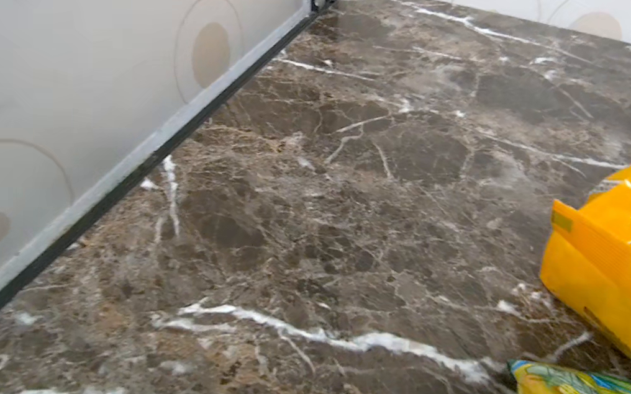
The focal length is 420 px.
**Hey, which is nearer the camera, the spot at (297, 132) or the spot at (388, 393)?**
spot at (388, 393)

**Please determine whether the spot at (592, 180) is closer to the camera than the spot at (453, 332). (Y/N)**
N

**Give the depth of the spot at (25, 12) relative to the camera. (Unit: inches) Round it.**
10

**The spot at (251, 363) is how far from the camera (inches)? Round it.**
8

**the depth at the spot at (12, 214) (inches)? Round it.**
11

